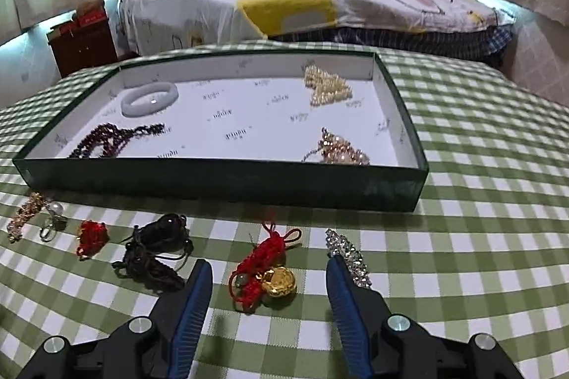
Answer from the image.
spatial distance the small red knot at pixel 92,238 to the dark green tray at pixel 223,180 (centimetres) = 9.4
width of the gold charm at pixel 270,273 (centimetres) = 1.7
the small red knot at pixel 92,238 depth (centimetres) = 16.9
